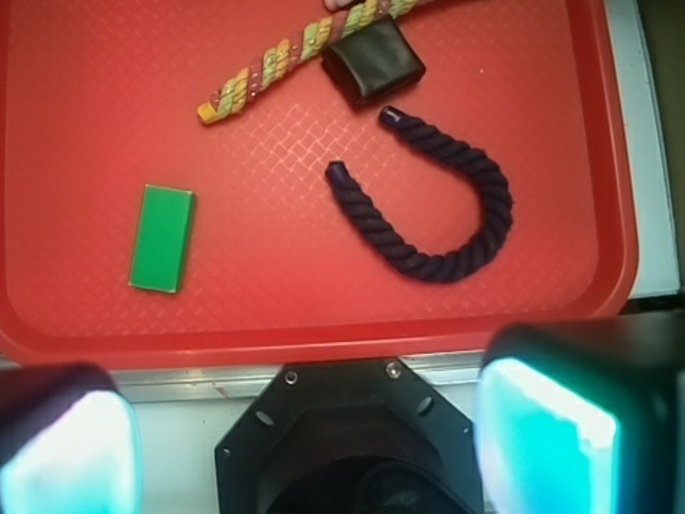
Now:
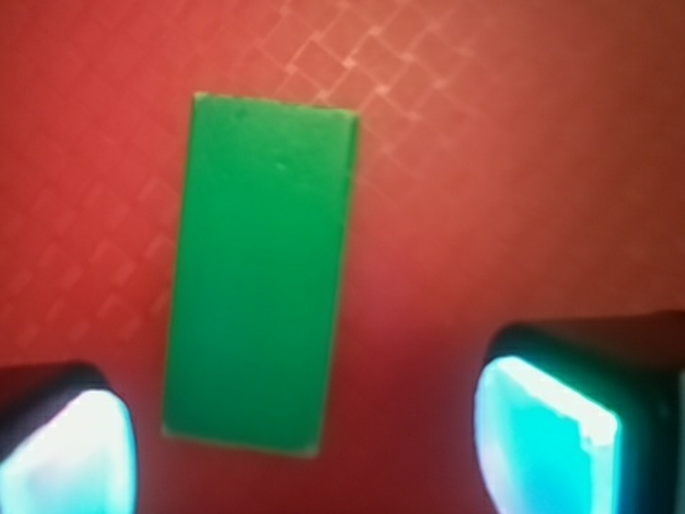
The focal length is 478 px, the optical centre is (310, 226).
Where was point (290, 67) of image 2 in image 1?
[177, 176]
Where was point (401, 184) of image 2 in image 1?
[211, 215]
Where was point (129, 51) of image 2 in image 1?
[125, 168]
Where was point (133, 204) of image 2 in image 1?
[123, 218]
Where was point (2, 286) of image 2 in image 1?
[74, 244]
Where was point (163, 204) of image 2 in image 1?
[133, 218]
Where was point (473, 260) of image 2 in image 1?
[234, 240]
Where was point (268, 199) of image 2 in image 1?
[164, 216]
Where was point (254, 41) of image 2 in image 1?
[166, 167]
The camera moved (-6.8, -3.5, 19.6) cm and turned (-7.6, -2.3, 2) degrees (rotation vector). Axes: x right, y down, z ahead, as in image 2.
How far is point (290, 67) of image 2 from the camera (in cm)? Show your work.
In image 1: (177, 176)
Lens distortion: small
Without the rotation = (177, 176) rotated by (7.6, 2.3, -2) degrees = (192, 116)
Disparity in x = 192 - 290 = -98 px
Pixels from centre = 192 - 310 = -118 px
Depth = (focal length * move right - pixels from centre * move ahead) / disparity = (478 * (-6.8) - (-118) * 19.6) / (-98) = (-3250.4 - (-2312.8)) / (-98) = -937.6 / (-98) = 9.6 cm
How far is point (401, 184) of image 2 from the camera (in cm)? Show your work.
In image 1: (211, 215)
Lens distortion: small
Without the rotation = (211, 215) rotated by (7.6, 2.3, -2) degrees = (228, 154)
Disparity in x = 228 - 401 = -173 px
Pixels from centre = 228 - 310 = -82 px
Depth = (focal length * move right - pixels from centre * move ahead) / disparity = (478 * (-6.8) - (-82) * 19.6) / (-173) = (-3250.4 - (-1607.2)) / (-173) = -1643.2 / (-173) = 9.5 cm
